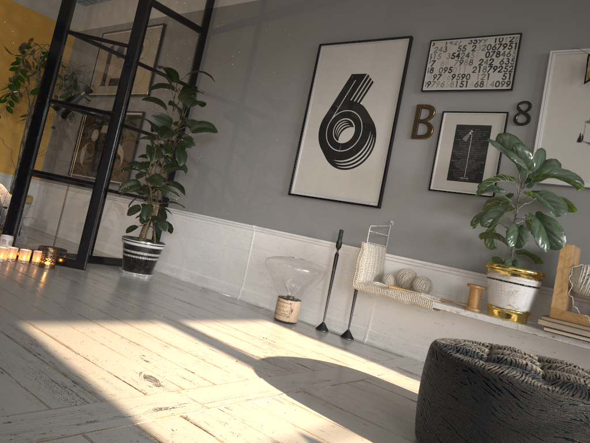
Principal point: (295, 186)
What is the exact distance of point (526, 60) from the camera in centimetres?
309

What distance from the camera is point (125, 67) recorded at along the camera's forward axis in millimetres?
3964

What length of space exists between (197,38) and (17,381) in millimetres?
3996

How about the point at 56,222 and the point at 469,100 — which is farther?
the point at 56,222

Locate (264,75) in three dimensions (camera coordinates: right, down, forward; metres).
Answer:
(-0.26, -0.97, 4.44)

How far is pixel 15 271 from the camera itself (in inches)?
129

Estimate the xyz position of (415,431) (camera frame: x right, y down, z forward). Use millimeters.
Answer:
(407, 829, 1726)

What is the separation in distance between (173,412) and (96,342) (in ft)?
2.36

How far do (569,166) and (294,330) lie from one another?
74.2 inches

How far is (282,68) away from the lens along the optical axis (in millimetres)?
4329

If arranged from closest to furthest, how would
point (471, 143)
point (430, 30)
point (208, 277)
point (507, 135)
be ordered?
point (507, 135), point (471, 143), point (430, 30), point (208, 277)

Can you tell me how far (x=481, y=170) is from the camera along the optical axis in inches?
122

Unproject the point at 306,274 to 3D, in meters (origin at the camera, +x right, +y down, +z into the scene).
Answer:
(0.08, 0.57, 3.32)

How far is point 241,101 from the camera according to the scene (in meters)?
4.56

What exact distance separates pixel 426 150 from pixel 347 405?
1906 millimetres

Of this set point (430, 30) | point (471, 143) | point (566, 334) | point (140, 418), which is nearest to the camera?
point (140, 418)

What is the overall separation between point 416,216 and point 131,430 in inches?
92.7

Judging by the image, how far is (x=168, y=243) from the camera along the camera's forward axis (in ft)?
15.7

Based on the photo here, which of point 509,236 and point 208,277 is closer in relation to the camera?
point 509,236

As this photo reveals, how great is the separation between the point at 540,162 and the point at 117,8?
3249 millimetres

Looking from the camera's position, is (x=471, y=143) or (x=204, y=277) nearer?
(x=471, y=143)

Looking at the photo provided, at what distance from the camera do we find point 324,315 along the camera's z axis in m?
3.45

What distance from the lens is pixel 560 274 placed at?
2.52 meters
